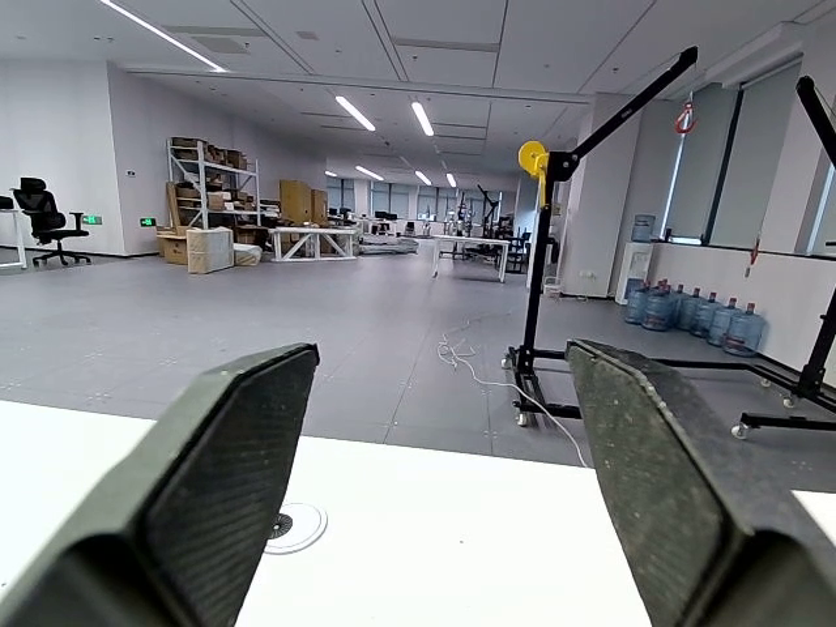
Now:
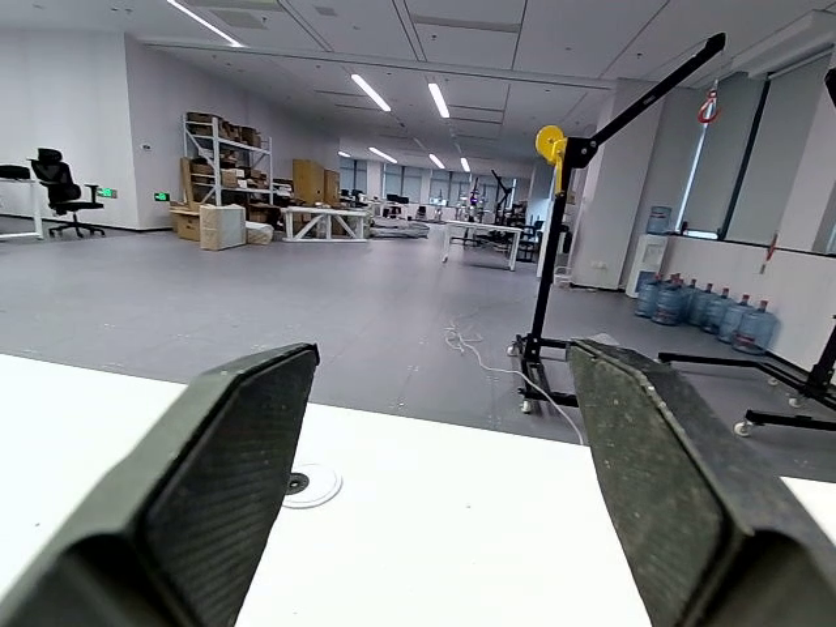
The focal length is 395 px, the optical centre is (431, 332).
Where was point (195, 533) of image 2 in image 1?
on the gripper
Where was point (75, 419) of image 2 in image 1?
[47, 464]
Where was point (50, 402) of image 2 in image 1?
[22, 446]
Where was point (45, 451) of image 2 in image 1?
[14, 500]
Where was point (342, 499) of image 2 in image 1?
[331, 540]
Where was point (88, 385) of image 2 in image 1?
[62, 426]
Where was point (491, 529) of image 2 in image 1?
[490, 566]
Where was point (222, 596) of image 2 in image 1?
on the gripper
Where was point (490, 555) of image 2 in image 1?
[490, 596]
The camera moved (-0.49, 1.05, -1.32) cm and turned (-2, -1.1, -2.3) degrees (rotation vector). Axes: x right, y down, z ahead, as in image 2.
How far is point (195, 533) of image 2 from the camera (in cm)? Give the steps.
Same point in image 1: it moves with the camera, so can't triangulate
Depth ≈ 5.9 cm
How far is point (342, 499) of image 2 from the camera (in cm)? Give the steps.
Same point in image 1: (331, 540)
Lens distortion: small
With the camera's turn undone = (331, 540) rotated by (2, 1.1, 2.3) degrees = (333, 518)
Shift in y = 518 - 499 = 19 px
Pixels from centre = 518 - 332 = 186 px
Depth = (focal length · move down - pixels from centre · move ahead) / shift = (395 · 1.05 - 186 · (-1.32)) / 19 = (414.75 - (-245.52)) / 19 = 660.27 / 19 = 34.8 cm
